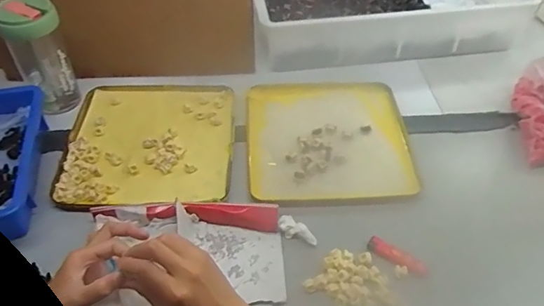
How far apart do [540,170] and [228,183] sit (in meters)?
0.446

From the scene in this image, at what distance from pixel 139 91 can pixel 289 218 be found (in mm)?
346

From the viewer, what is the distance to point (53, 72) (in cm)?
70.2

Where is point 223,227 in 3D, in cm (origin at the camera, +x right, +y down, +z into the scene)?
(-6.2, 9.5, 59.9)

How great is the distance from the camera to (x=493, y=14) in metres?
0.813

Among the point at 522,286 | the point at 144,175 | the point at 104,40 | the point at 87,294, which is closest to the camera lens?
the point at 87,294

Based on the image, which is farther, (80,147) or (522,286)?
(80,147)

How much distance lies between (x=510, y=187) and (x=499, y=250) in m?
0.109

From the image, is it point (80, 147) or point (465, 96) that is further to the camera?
point (465, 96)

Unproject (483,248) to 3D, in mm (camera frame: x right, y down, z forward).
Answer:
(275, 125, 616)

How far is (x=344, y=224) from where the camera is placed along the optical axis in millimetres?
618

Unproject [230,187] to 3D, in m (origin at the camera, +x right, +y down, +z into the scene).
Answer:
(-0.056, 0.047, 0.640)

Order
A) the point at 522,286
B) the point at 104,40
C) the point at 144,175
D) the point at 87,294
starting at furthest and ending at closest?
the point at 104,40
the point at 144,175
the point at 522,286
the point at 87,294

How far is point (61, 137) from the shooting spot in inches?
27.62

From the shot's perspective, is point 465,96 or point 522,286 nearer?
point 522,286

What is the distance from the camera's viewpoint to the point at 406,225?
24.84 inches

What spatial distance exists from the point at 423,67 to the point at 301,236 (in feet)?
1.447

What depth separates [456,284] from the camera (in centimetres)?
59.9

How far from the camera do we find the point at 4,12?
2.046ft

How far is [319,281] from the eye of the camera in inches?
21.41

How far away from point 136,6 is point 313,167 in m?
0.378

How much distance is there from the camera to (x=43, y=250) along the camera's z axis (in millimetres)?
572

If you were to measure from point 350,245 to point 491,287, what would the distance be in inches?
7.14
